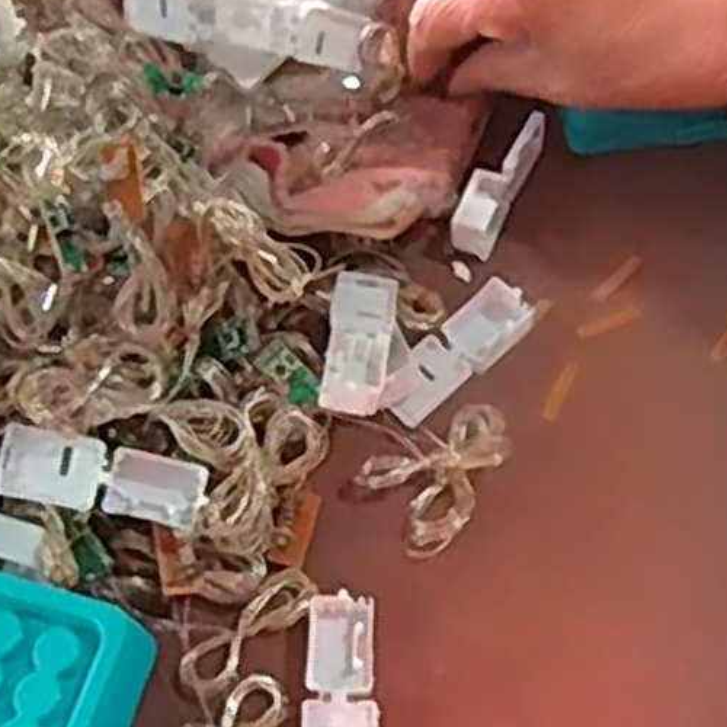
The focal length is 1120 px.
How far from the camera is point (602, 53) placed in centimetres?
33.2

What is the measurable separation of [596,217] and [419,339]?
82 millimetres

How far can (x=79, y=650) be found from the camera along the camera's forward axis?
283 mm

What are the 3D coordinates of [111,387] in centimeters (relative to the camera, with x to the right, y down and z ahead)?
(-7.0, 0.7, 30.8)

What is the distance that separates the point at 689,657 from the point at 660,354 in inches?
3.88

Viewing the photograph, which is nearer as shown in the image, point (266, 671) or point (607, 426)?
point (266, 671)

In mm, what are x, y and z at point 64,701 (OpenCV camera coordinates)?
(-74, 84, 278)

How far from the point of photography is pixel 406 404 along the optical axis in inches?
13.60

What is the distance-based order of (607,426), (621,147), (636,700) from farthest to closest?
(621,147) > (607,426) > (636,700)

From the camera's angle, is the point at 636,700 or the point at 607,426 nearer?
the point at 636,700

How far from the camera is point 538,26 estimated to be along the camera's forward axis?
33.3cm

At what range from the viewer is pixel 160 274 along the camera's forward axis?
12.32 inches

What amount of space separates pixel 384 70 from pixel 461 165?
4.2 cm

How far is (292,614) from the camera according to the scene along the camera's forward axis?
0.32 metres

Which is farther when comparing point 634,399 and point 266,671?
point 634,399

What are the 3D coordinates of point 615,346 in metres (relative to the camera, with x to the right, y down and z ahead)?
(0.082, -0.005, 0.362)

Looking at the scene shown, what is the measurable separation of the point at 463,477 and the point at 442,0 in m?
0.15

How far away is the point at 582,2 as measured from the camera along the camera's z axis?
0.33 meters

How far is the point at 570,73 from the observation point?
34.4cm

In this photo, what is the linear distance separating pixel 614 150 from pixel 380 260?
95 millimetres

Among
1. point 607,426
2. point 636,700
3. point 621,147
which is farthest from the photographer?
point 621,147

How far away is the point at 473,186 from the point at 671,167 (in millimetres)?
73

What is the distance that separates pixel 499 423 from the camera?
342 mm
